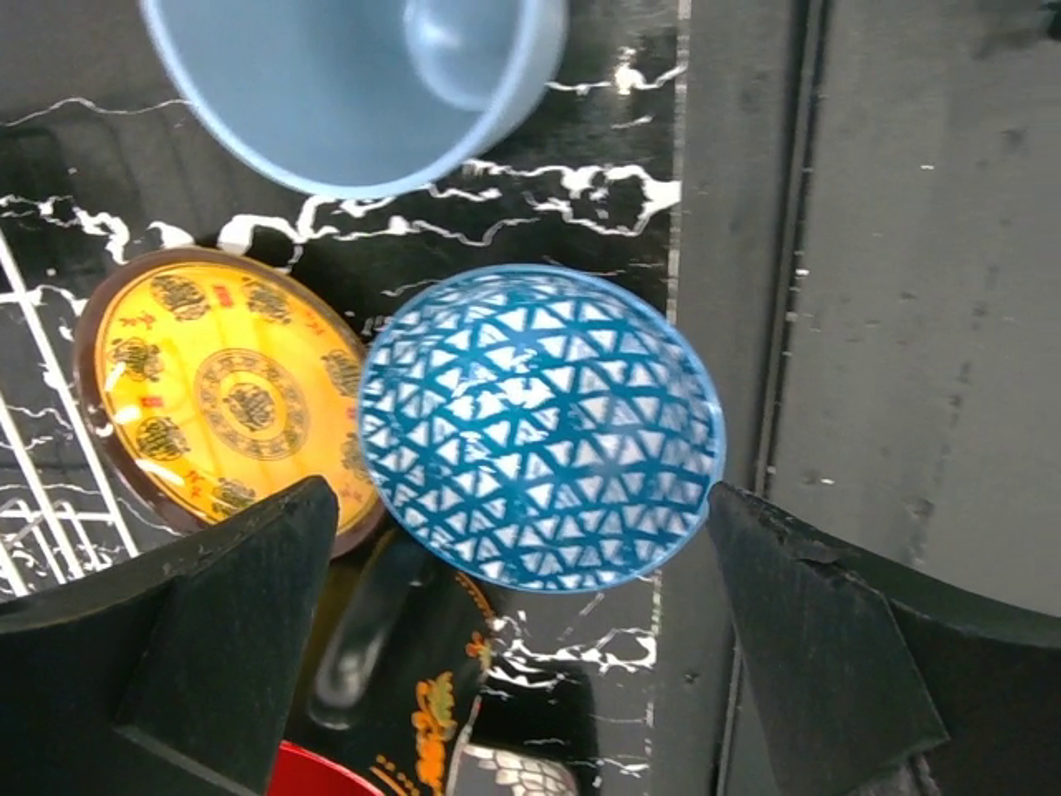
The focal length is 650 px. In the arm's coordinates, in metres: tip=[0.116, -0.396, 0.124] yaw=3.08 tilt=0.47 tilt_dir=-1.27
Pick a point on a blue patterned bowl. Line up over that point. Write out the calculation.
Blue patterned bowl: at (542, 435)
Going straight down, the gripper lands at: (575, 347)
Gap right in the picture ≈ -0.012 m
Gap up in the picture ≈ -0.038 m
Picture right, in the arm's axes = (cos(yaw), sin(yaw)) = (cos(3.08), sin(3.08)) = (-0.998, 0.062)
Picture up, in the arm's axes = (-sin(yaw), cos(yaw)) = (-0.062, -0.998)
Move = gap right × picture right + gap up × picture up = -0.012 × (-0.998, 0.062) + (-0.038) × (-0.062, -0.998) = (0.014, 0.037) m
New position = tip + move = (0.116, -0.396) + (0.014, 0.037) = (0.130, -0.359) m
Distance to move = √(0.014² + 0.037²) = 0.040 m
Already lined up (within 0.02 m)? 0.040 ≥ 0.02, so no
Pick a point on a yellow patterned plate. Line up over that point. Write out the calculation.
Yellow patterned plate: at (219, 373)
Going straight down, the gripper lands at: (575, 347)
Gap right in the picture ≈ -0.157 m
Gap up in the picture ≈ -0.028 m
Picture right, in the arm's axes = (cos(yaw), sin(yaw)) = (cos(3.08), sin(3.08)) = (-0.998, 0.062)
Picture up, in the arm's axes = (-sin(yaw), cos(yaw)) = (-0.062, -0.998)
Move = gap right × picture right + gap up × picture up = -0.157 × (-0.998, 0.062) + (-0.028) × (-0.062, -0.998) = (0.158, 0.018) m
New position = tip + move = (0.116, -0.396) + (0.158, 0.018) = (0.274, -0.378) m
Distance to move = √(0.158² + 0.018²) = 0.159 m
Already lined up (within 0.02 m)? 0.159 ≥ 0.02, so no
